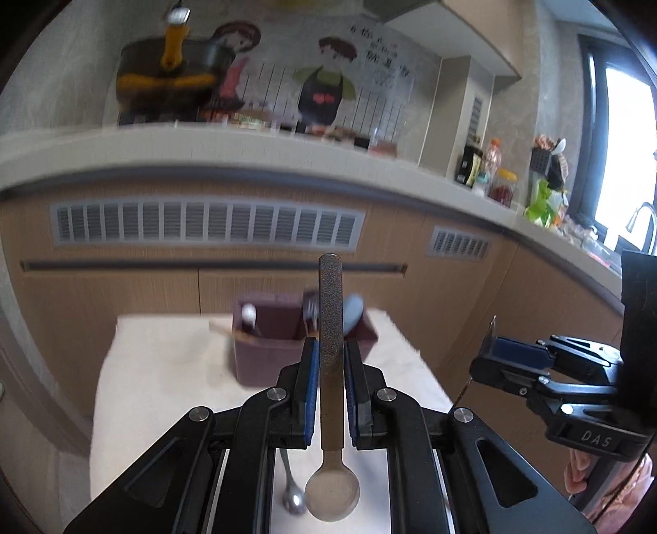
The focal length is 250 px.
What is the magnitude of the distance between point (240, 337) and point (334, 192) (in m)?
0.278

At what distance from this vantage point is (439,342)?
0.824 meters

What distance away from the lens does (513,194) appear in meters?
0.791

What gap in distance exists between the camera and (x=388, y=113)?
89.2 centimetres

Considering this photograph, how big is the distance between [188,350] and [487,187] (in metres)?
1.095

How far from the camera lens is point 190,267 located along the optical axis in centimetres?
38.7

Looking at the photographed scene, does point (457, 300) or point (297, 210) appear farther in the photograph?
point (457, 300)

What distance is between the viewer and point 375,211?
460mm

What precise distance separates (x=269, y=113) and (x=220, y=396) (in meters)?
0.877

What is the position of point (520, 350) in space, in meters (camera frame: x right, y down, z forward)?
(0.135, 0.052, 0.136)

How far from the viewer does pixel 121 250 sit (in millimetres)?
309

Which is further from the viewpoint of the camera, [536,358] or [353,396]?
[536,358]

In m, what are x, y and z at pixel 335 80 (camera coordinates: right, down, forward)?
(0.022, -0.755, 0.752)

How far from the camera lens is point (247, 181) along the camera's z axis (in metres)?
0.349

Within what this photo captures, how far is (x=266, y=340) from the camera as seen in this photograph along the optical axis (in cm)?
28.0

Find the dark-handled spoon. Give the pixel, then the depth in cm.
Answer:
(331, 349), 12.0 cm

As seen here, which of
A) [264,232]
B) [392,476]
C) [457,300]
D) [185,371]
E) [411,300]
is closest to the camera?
[392,476]

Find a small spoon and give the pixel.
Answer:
[292, 493]

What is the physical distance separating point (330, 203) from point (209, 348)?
1.032ft
